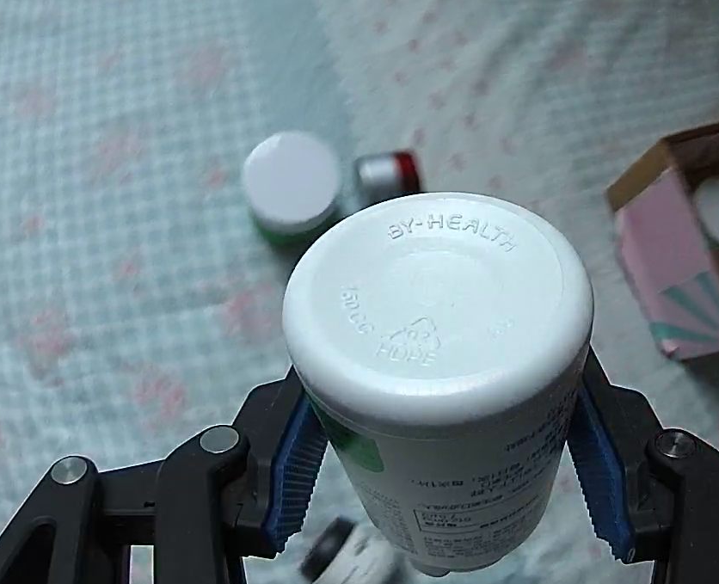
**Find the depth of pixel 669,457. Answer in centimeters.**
6.8 centimeters

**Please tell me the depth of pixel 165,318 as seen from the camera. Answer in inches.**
14.5 inches

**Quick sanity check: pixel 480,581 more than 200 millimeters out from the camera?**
yes

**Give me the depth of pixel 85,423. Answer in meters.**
0.343 meters

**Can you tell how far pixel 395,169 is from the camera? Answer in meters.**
0.366 meters

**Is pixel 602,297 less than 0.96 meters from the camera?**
yes

